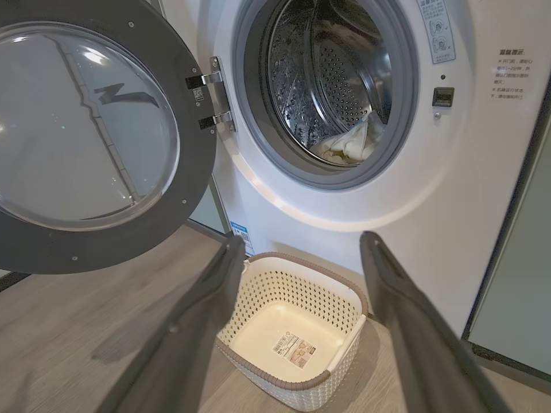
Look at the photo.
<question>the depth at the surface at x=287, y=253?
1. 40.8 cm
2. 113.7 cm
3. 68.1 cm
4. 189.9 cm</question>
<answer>3</answer>
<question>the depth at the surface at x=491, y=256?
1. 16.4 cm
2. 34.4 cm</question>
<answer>2</answer>
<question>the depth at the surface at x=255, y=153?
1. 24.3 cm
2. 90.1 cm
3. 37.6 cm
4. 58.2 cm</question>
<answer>4</answer>
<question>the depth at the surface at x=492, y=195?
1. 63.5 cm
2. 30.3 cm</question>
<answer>2</answer>
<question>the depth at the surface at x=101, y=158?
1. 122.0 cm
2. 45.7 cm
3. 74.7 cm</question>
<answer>2</answer>
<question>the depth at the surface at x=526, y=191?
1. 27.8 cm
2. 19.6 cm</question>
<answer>1</answer>
